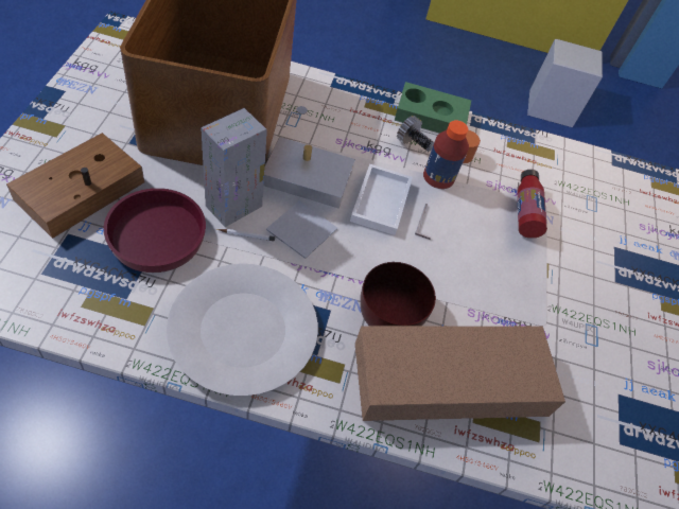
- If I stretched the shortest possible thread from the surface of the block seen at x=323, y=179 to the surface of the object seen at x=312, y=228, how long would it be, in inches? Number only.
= 0.4
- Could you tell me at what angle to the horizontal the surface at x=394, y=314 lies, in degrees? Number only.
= 0
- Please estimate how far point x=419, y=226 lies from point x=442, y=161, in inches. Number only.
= 4.3
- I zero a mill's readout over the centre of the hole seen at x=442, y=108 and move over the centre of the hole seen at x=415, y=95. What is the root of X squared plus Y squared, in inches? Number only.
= 2.1
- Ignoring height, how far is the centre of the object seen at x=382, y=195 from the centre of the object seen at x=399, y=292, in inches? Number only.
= 7.6
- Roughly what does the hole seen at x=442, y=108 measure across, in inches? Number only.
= 1.5
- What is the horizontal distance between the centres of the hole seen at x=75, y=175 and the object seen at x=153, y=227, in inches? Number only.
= 5.5
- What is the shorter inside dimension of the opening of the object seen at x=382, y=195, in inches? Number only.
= 2.4
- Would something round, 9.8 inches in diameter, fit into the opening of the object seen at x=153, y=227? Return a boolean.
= False
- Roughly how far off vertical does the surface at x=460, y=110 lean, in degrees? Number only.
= 90
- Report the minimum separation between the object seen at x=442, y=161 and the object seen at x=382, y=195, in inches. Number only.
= 1.1
